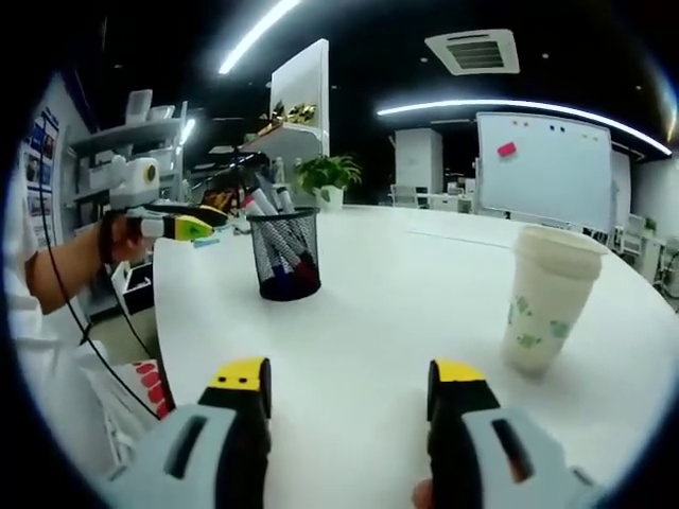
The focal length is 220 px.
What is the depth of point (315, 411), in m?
0.107
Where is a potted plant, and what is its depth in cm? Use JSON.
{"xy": [324, 175], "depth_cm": 103.4}
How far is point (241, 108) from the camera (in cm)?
333.4
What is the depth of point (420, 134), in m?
5.250
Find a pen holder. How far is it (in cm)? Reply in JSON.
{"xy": [283, 239], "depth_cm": 22.8}
